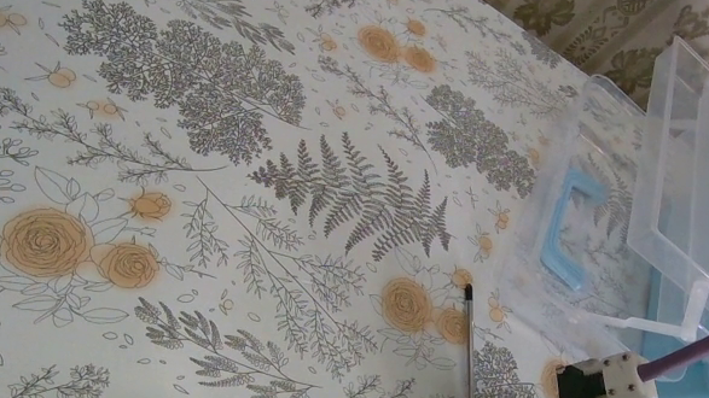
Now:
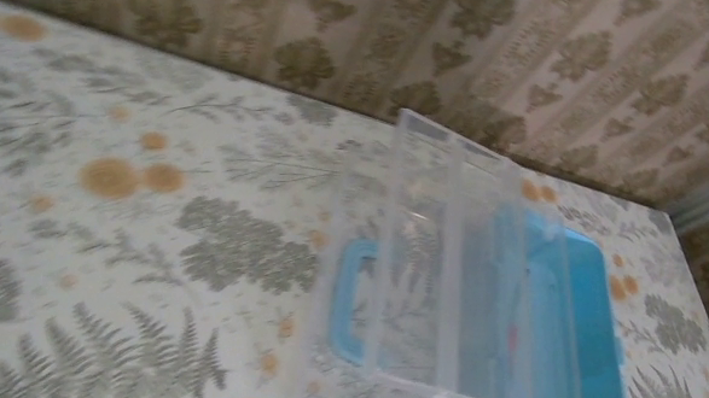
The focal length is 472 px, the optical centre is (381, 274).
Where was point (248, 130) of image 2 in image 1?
[489, 47]
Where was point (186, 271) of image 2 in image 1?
[429, 141]
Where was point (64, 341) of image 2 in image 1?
[331, 157]
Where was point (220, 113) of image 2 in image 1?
[469, 25]
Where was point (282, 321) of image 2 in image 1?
[499, 213]
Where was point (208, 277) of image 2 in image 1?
[445, 153]
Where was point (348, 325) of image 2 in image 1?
[554, 240]
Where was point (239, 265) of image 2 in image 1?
[471, 153]
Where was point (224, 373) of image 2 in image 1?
[449, 236]
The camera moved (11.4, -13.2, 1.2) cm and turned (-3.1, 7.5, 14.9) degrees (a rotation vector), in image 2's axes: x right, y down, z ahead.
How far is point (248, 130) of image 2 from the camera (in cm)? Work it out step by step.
Match in image 1: (489, 47)
Lens distortion: small
Without the rotation = (489, 47) rotated by (3.1, -7.5, -14.9) degrees = (363, 5)
Shift in y = 5 − 130 = -125 px
Pixels from centre = 5 − 274 = -269 px
Depth = (focal length × move down − pixels from centre × move ahead) / shift = (472 × (-13.2) − (-269) × 1.2) / (-125) = (-6230.4 − (-322.8)) / (-125) = -5907.6 / (-125) = 47.3 cm
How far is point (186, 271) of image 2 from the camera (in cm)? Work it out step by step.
Match in image 1: (429, 141)
Lens distortion: small
Without the rotation = (429, 141) rotated by (3.1, -7.5, -14.9) degrees = (328, 113)
Shift in y = 113 − 271 = -158 px
Pixels from centre = 113 − 274 = -161 px
Depth = (focal length × move down − pixels from centre × move ahead) / shift = (472 × (-13.2) − (-161) × 1.2) / (-158) = (-6230.4 − (-193.2)) / (-158) = -6037.2 / (-158) = 38.2 cm
